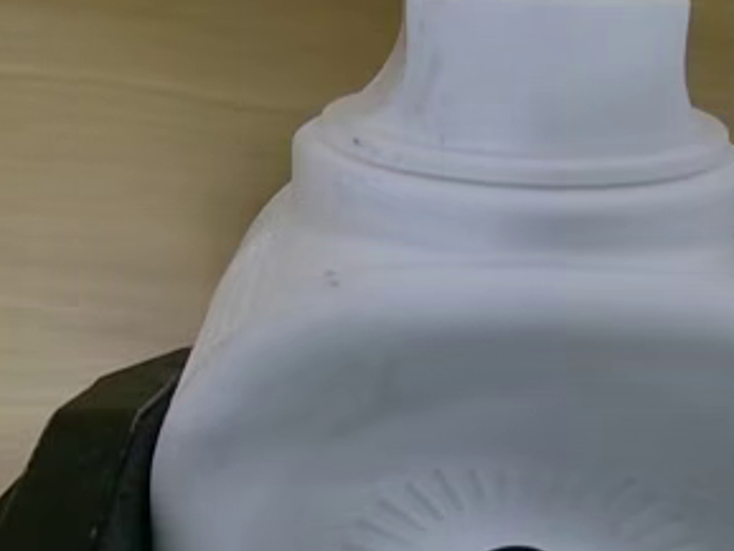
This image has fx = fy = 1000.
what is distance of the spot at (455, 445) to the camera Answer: 70 millimetres
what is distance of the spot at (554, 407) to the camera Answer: 69 millimetres
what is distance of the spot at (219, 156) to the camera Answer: 107 millimetres
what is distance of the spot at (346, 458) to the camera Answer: 70 millimetres
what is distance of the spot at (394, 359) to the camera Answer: 67 millimetres
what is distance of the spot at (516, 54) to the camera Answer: 68 millimetres
